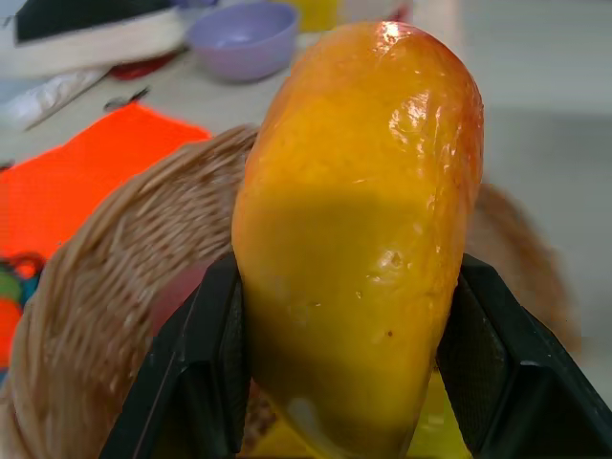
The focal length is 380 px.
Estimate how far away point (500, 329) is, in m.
0.065
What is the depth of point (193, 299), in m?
0.073
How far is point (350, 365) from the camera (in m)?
0.065
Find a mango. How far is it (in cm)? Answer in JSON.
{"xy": [358, 193], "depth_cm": 6.7}
